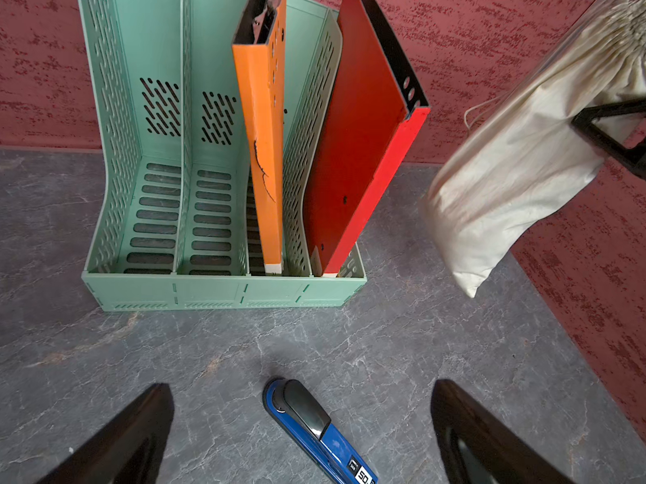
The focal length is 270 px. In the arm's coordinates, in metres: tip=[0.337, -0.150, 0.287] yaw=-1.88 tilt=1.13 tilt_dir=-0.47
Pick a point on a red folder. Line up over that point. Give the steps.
Red folder: pixel (378, 105)
Going straight down, the gripper lands at: (225, 435)
Error right in the image ≈ 0.056 m
Error up in the image ≈ 0.182 m
Image right, in the arm's axes = (cos(yaw), sin(yaw)) = (cos(-1.88), sin(-1.88)) = (-0.304, -0.953)
Image up, in the arm's axes = (-sin(yaw), cos(yaw)) = (0.953, -0.304)
Move = error right × image right + error up × image up = 0.056 × (-0.304, -0.953) + 0.182 × (0.953, -0.304) = (0.156, -0.109) m
New position = tip + move = (0.337, -0.150) + (0.156, -0.109) = (0.493, -0.259) m
Length of the move = √(0.156² + (-0.109)²) = 0.190 m
Lined up before the move (within 0.02 m)? 0.190 ≥ 0.02, so no
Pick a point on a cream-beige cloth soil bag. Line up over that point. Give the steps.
Cream-beige cloth soil bag: pixel (524, 163)
Going straight down, the gripper lands at: (225, 435)
Error right in the image ≈ 0.268 m
Error up in the image ≈ 0.229 m
Image right, in the arm's axes = (cos(yaw), sin(yaw)) = (cos(-1.88), sin(-1.88)) = (-0.304, -0.953)
Image up, in the arm's axes = (-sin(yaw), cos(yaw)) = (0.953, -0.304)
Move = error right × image right + error up × image up = 0.268 × (-0.304, -0.953) + 0.229 × (0.953, -0.304) = (0.137, -0.325) m
New position = tip + move = (0.337, -0.150) + (0.137, -0.325) = (0.474, -0.475) m
Length of the move = √(0.137² + (-0.325)²) = 0.353 m
Lined up before the move (within 0.02 m)? 0.353 ≥ 0.02, so no
